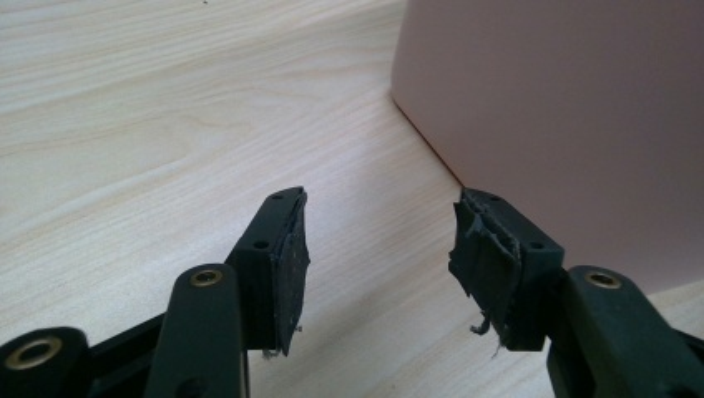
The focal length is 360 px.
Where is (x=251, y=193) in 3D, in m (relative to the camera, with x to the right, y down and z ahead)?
(-0.044, -0.003, 0.157)

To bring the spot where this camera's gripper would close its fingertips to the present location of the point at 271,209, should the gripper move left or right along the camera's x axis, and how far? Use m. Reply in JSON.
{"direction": "left", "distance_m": 0.030}

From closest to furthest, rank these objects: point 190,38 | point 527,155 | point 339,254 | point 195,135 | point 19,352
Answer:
1. point 19,352
2. point 527,155
3. point 339,254
4. point 195,135
5. point 190,38

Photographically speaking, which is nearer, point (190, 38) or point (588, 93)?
point (588, 93)

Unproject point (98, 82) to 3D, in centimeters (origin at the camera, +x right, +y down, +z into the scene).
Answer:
(-12.7, -5.9, 18.0)

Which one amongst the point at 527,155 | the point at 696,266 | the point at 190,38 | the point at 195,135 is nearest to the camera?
the point at 696,266

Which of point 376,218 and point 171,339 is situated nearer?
point 171,339

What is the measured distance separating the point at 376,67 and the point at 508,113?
0.10 metres

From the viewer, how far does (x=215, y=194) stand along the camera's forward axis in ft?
0.51

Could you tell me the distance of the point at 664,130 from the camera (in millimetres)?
86

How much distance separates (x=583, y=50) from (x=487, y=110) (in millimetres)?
41

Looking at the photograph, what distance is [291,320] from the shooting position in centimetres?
8.5

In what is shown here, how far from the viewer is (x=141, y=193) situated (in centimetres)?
15.2

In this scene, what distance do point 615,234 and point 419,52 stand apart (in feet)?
0.33

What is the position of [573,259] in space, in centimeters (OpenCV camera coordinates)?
(7.9, 2.2, 12.8)

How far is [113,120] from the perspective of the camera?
0.17m

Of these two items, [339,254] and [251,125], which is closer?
[339,254]

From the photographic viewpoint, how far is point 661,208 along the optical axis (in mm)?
95

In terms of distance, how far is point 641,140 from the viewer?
3.61 inches

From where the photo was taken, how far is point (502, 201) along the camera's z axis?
9.5cm

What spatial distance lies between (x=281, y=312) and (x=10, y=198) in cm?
14.3

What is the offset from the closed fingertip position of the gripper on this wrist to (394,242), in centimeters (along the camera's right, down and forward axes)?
(0.8, 1.1, 3.9)

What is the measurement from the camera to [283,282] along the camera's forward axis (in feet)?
0.26

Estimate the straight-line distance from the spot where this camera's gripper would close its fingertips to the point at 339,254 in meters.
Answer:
0.04

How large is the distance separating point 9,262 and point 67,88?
0.09 m

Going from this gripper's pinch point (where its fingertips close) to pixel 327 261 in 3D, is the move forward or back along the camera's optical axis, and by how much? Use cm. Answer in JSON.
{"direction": "forward", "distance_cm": 3.2}

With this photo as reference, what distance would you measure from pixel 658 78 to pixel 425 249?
0.308 ft
